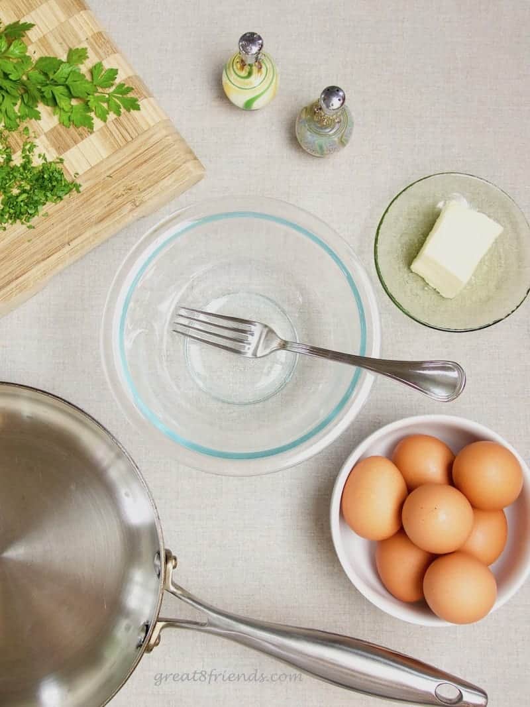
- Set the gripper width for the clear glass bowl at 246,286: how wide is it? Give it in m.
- 0.187 metres
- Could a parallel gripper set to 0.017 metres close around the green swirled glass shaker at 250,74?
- nope
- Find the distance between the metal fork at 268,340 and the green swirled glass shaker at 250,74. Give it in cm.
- 17.5 centimetres
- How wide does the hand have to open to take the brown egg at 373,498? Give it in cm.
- 3.8 centimetres
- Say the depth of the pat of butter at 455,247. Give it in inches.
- 26.4 inches
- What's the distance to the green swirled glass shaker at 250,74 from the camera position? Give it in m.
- 0.670 metres
